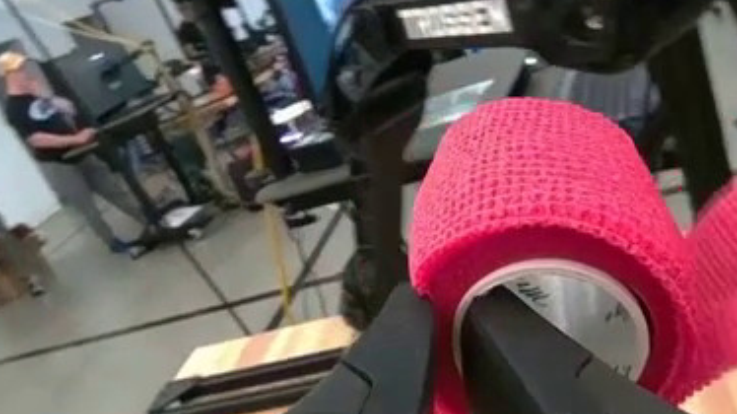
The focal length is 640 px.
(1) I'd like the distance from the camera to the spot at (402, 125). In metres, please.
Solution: 0.52 meters
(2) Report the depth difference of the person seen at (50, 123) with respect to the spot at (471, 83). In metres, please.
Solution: 2.62 meters
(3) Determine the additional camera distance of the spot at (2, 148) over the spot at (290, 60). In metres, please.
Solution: 4.10 meters
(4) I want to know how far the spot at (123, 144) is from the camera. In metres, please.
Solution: 4.14 meters
